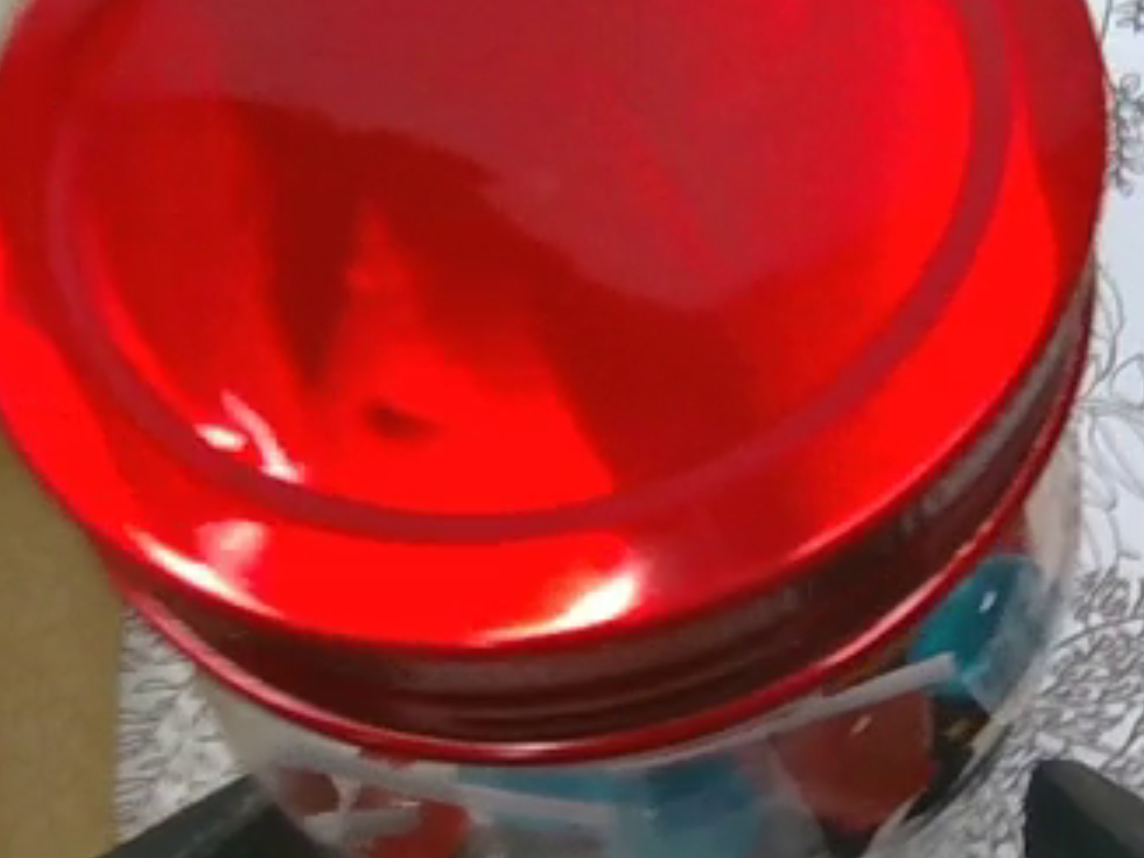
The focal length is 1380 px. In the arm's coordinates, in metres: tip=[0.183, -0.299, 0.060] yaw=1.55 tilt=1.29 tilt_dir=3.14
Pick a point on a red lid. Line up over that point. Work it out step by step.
Red lid: pixel (526, 222)
Spot straight below the gripper: (683, 784)
Gap right in the picture ≈ -0.001 m
Gap up in the picture ≈ 0.004 m
Picture right, in the arm's axes = (cos(yaw), sin(yaw)) = (cos(1.55), sin(1.55)) = (0.021, 1.000)
Picture up, in the arm's axes = (-sin(yaw), cos(yaw)) = (-1.000, 0.021)
Move = gap right · picture right + gap up · picture up = -0.001 · (0.021, 1.000) + 0.004 · (-1.000, 0.021) = (-0.004, -0.001) m
New position = tip + move = (0.183, -0.299) + (-0.004, -0.001) = (0.179, -0.300) m
Distance to move = √((-0.004)² + (-0.001)²) = 0.004 m
Lined up to begin with (within 0.02 m)? 0.004 < 0.02, so yes
